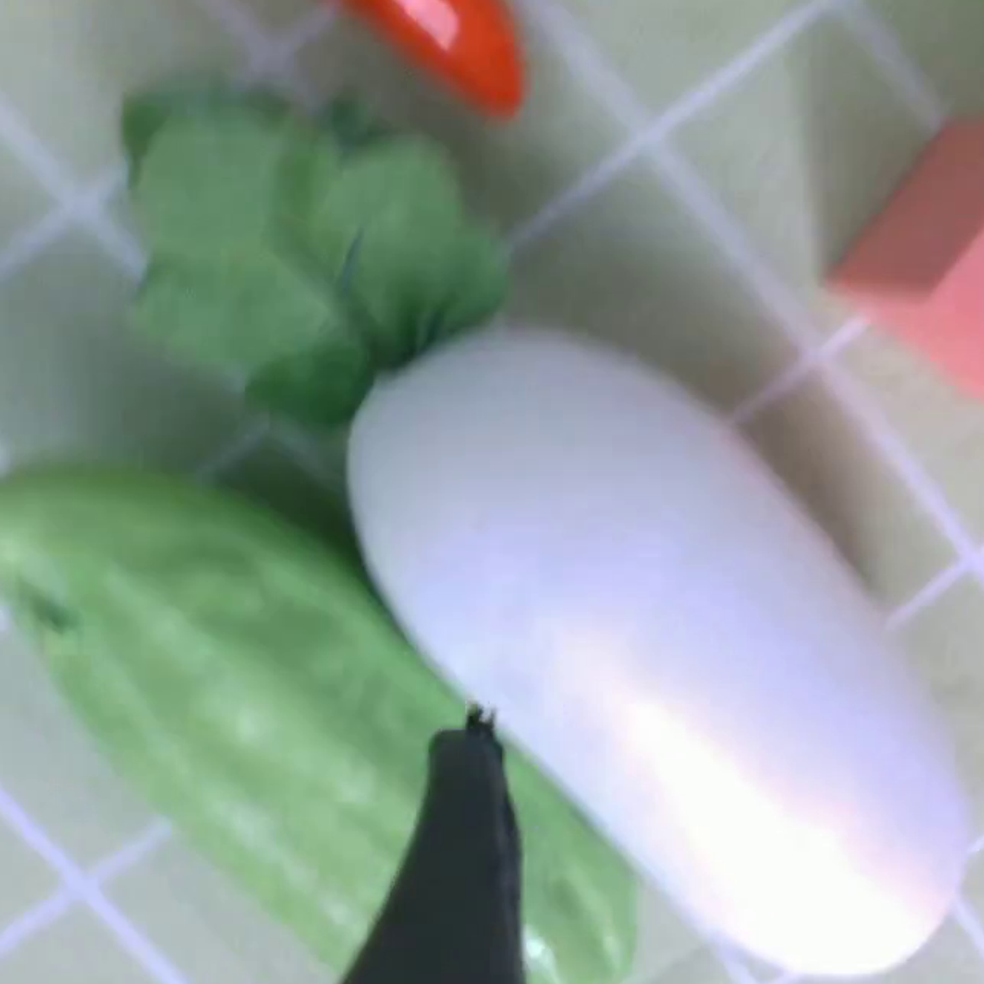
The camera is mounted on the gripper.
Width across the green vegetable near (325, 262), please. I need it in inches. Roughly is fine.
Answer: I'd say 2 inches.
